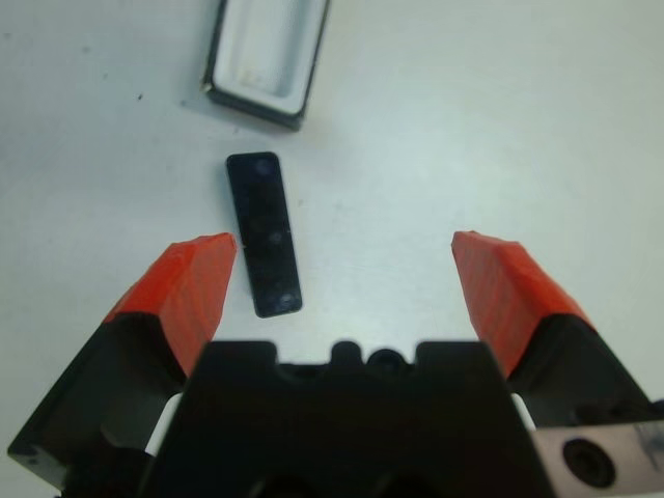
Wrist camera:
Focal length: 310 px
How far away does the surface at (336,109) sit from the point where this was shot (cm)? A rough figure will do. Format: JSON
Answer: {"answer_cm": 18}
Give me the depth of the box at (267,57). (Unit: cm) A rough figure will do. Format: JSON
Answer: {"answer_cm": 16}
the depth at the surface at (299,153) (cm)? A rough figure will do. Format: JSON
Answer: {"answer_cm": 18}
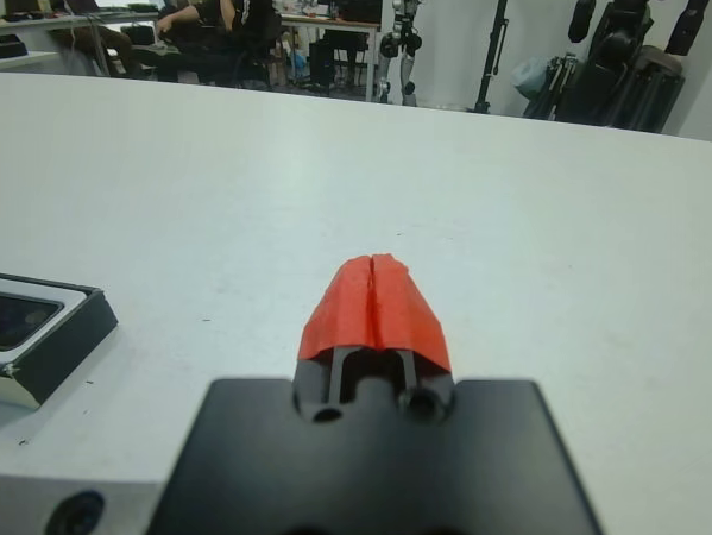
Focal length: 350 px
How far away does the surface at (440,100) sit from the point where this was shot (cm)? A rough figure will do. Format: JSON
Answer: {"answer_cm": 311}
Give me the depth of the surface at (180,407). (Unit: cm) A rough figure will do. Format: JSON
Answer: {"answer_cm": 13}
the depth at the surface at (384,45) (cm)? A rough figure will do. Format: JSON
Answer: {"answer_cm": 280}
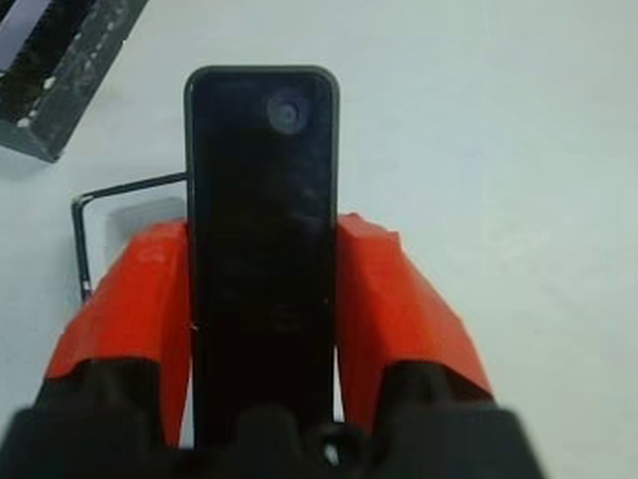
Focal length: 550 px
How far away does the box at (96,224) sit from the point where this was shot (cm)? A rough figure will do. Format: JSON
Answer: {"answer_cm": 18}
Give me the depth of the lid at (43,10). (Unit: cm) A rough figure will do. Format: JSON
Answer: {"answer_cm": 20}
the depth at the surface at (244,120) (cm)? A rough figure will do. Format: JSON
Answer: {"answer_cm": 11}
